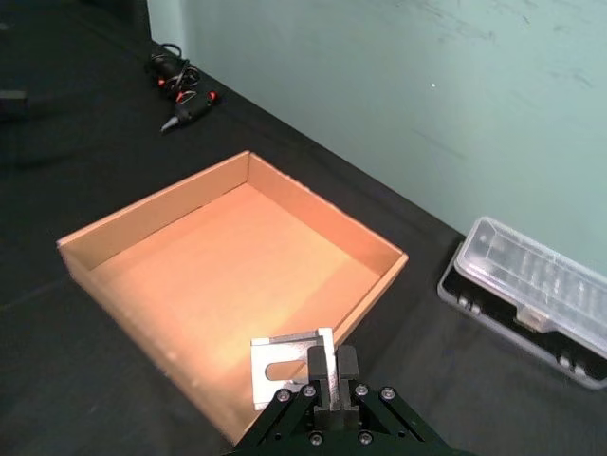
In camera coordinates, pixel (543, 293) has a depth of 32.3 centimetres.
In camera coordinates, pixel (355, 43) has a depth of 71.0 centimetres.
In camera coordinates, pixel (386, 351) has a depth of 30.9 centimetres.
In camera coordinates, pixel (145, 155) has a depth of 42.9 centimetres.
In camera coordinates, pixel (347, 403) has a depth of 13.5 centimetres.
